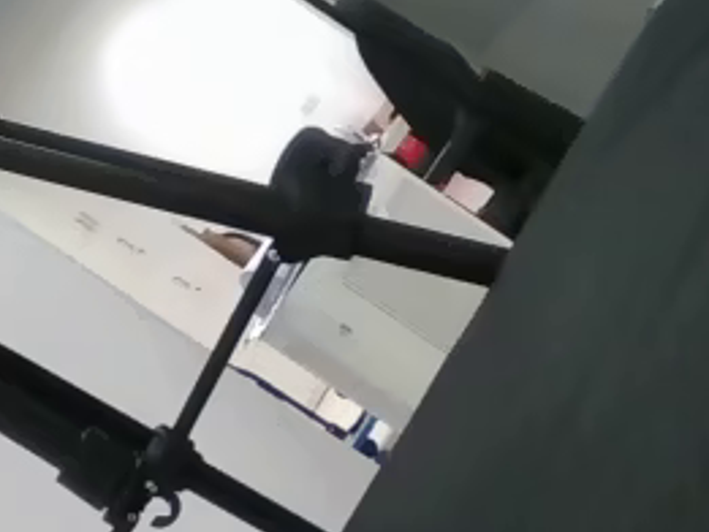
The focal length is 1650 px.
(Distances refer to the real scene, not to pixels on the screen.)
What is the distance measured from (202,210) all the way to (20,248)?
183.2 cm

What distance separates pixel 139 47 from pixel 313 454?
152.40 inches

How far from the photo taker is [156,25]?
21.400 ft

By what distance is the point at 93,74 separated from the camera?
6.417m

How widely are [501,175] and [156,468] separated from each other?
2.888 metres

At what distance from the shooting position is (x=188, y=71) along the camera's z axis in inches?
256.31

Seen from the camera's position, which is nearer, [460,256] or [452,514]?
[452,514]

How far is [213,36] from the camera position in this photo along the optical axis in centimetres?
655.8

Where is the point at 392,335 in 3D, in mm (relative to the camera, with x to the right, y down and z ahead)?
(61, 111, 2634)

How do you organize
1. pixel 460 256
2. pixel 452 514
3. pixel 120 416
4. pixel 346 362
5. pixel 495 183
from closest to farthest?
pixel 452 514
pixel 460 256
pixel 120 416
pixel 346 362
pixel 495 183

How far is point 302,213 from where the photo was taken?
71.7 cm

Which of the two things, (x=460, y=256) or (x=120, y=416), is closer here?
(x=460, y=256)

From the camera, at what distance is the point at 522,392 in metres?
0.457

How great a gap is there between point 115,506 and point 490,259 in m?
0.239

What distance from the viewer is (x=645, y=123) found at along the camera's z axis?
56.3 cm

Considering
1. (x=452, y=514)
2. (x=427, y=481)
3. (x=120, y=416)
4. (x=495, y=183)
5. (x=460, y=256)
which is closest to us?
(x=452, y=514)

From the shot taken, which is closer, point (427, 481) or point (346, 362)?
point (427, 481)

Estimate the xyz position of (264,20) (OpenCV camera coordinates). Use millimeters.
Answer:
(-356, -978, 6602)

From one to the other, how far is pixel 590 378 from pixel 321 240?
1.116ft

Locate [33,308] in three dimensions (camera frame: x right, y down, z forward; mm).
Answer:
(-477, 63, 2462)

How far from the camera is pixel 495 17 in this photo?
6.921 ft

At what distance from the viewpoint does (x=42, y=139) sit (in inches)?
29.44

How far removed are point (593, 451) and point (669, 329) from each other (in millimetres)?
31
